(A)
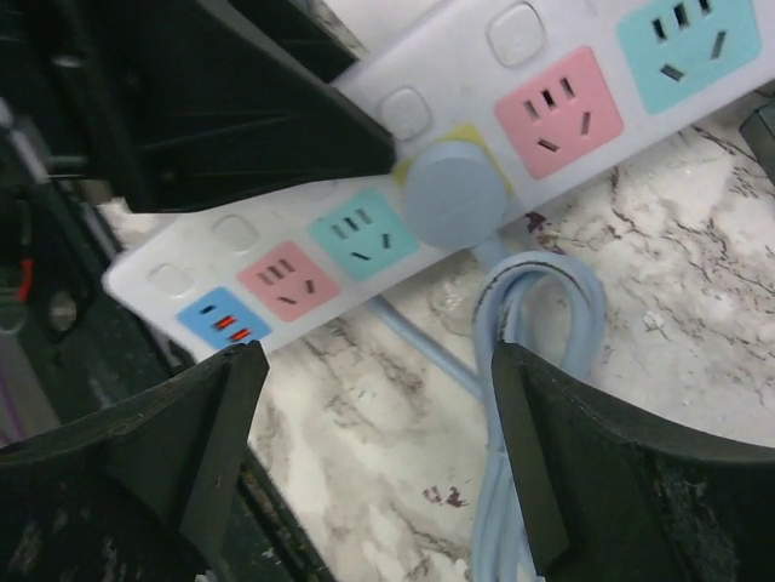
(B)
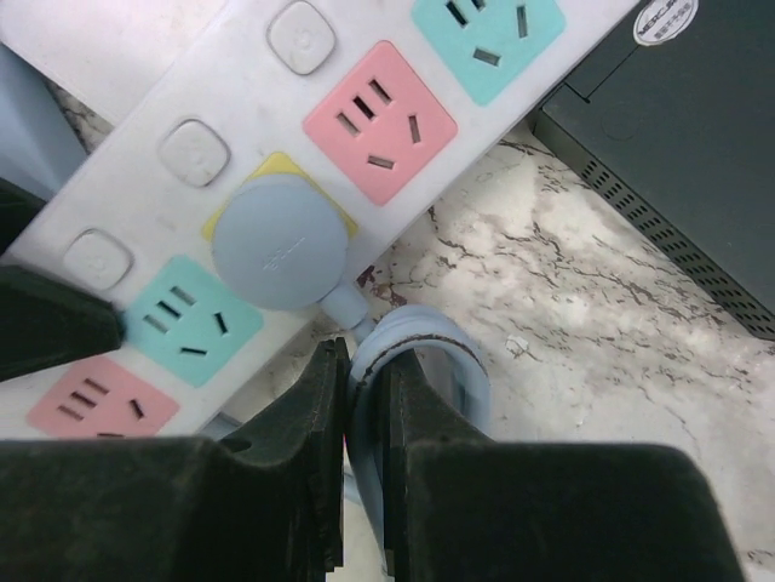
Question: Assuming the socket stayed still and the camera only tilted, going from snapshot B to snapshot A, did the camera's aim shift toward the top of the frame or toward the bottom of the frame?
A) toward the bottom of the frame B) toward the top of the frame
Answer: B)

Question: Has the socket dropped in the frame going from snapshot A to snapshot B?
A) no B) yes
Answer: A)

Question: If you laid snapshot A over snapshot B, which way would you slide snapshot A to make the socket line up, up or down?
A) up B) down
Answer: A)

